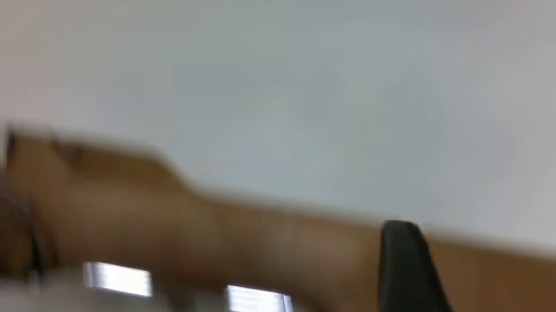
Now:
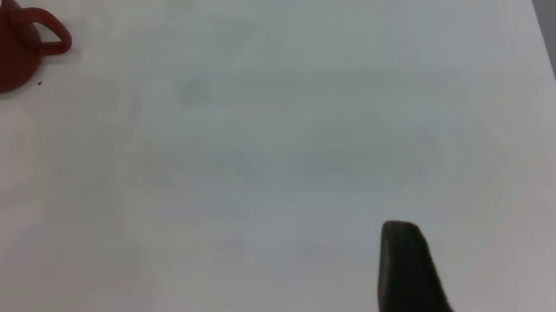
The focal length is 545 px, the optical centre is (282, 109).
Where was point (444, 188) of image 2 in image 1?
out of view
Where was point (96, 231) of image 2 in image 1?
[193, 56]
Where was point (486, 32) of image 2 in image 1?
out of view
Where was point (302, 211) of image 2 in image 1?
[405, 70]
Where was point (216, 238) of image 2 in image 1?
[311, 84]
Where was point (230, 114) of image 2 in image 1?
out of view
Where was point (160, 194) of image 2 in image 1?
[259, 28]
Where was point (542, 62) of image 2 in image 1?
out of view
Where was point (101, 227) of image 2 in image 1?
[198, 52]
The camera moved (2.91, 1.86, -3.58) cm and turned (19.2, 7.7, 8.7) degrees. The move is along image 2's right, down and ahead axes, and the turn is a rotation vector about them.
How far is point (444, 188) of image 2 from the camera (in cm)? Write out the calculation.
Same point in image 1: out of view, so can't triangulate
Depth by eye ≈ 50.6 cm
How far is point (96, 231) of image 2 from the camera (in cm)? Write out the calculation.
Same point in image 1: (193, 56)
Lens distortion: small
Corrected for the turn = (193, 56) rotated by (-19.2, -7.7, -8.7) degrees = (118, 263)
Shift in y = 263 - 231 = 32 px
Pixels from centre = 263 - 109 = 154 px
Depth = (focal length * move down - pixels from centre * move ahead) / shift = (545 * 1.86 - 154 * (-3.58)) / 32 = (1013.7 - (-551.32)) / 32 = 1565.02 / 32 = 48.9 cm
